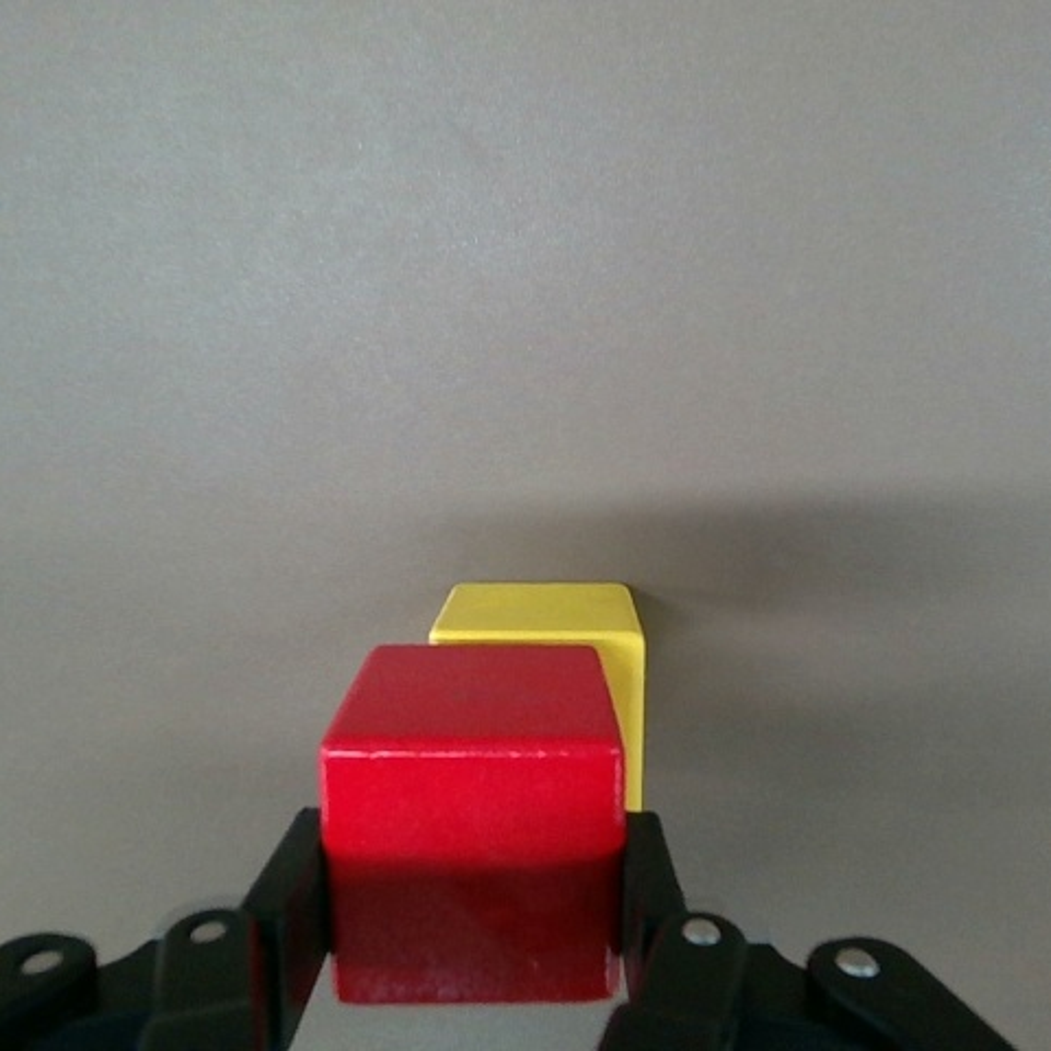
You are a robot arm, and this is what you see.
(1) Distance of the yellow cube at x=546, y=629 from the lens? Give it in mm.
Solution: 198 mm
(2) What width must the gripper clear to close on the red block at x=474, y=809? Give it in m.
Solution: 0.050 m
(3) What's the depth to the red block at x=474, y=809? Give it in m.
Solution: 0.138 m
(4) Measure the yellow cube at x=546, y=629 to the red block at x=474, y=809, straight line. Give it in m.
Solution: 0.065 m
